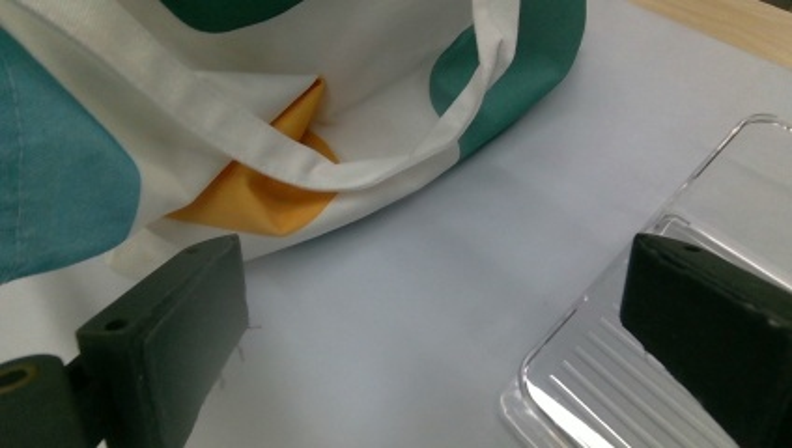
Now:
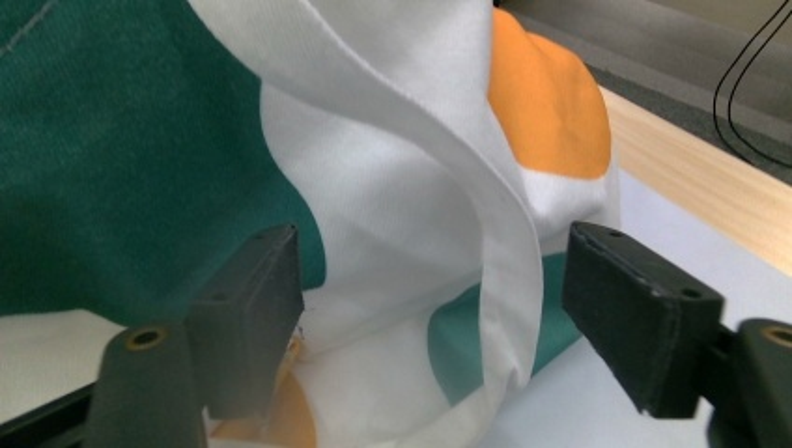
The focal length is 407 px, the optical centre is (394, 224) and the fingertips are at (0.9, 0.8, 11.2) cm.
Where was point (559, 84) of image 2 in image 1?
out of view
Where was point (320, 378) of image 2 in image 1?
[340, 133]
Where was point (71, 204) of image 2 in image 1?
out of view
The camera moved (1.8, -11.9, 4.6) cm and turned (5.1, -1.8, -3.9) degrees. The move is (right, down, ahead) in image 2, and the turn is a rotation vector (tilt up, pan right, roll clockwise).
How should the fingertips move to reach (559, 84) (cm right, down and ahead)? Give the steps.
In image 1: out of view, so can't triangulate
Depth by eye: about 17.9 cm
Right of the camera = (x - centre x) * depth / focal length = (559 - 394) * 17.9 / 407 = 7.3 cm
Down from the camera = (y - centre y) * depth / focal length = (84 - 224) * 17.9 / 407 = -6.2 cm
Offset = (right, down, depth) - fingertips = (7.3, -6.2, 17.9) - (0.9, 0.8, 11.2) = (6.4, -7.0, 6.7) cm
Between the fingers? no
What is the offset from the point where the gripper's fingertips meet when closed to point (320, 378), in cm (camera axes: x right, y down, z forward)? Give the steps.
In image 1: (340, 133)
Lens distortion: small
Without the rotation = (340, 133) rotated by (-5.1, 1.8, 3.9) degrees = (359, 168)
Shift in y = 168 - 378 = -210 px
Pixels from centre = 168 - 224 = -56 px
Depth = (focal length * move down - pixels from centre * move ahead) / shift = (407 * (-11.9) - (-56) * 4.6) / (-210) = (-4843.3 - (-257.6)) / (-210) = -4585.7 / (-210) = 21.8 cm
Right of the camera = (x - centre x) * depth / focal length = (320 - 394) * 21.8 / 407 = -4.0 cm
Down from the camera = (y - centre y) * depth / focal length = (378 - 224) * 21.8 / 407 = 8.2 cm
Offset = (right, down, depth) - fingertips = (-4.0, 8.2, 21.8) - (0.9, 0.8, 11.2) = (-4.9, 7.4, 10.6) cm
Between the fingers? no
